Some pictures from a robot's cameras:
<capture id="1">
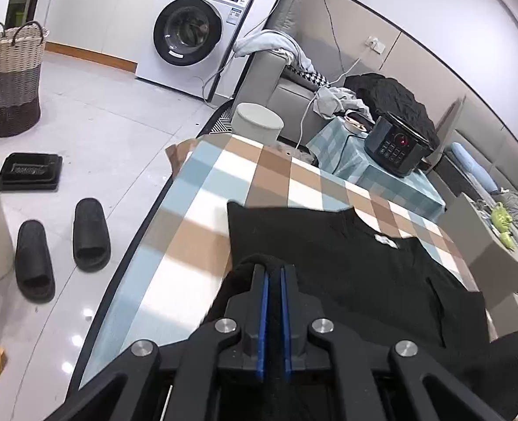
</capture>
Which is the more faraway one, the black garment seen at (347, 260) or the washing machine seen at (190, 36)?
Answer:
the washing machine
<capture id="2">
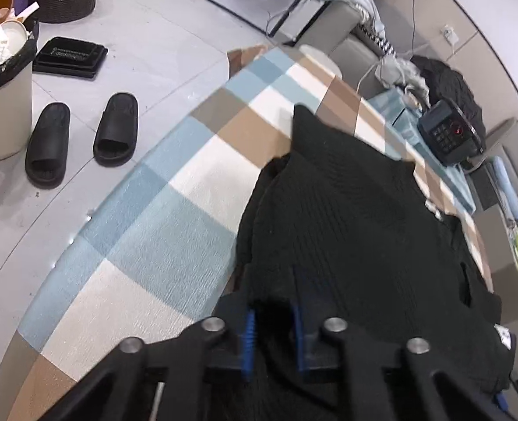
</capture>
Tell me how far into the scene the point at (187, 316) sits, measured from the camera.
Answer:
roughly 15.6 cm
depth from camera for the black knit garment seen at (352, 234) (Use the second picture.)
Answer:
roughly 22.4 cm
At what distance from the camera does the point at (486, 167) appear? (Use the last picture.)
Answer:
roughly 230.4 cm
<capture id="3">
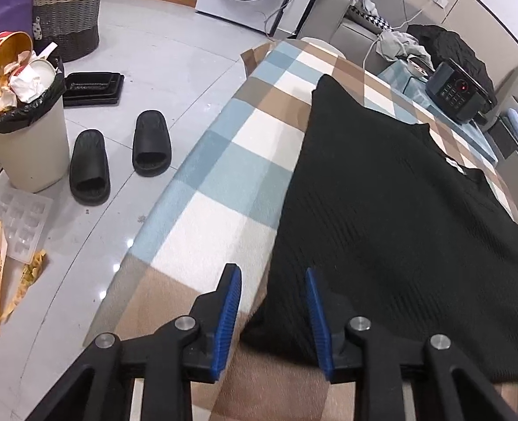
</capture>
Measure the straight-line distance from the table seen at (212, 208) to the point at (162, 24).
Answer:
roughly 190.4 cm
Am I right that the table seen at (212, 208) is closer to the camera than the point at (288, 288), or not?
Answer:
no
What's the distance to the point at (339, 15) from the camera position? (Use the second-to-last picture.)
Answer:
roughly 124.3 cm
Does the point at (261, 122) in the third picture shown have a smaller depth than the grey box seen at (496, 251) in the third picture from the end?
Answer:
yes
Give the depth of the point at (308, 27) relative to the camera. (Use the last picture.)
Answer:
roughly 145.7 cm
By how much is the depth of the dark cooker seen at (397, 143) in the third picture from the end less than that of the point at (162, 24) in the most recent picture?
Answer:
35.3 cm
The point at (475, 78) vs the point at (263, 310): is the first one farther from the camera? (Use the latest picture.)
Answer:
yes
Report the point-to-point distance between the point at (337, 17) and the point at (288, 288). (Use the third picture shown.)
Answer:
roughly 179.1 cm
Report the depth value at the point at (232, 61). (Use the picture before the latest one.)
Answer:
roughly 52.5 cm
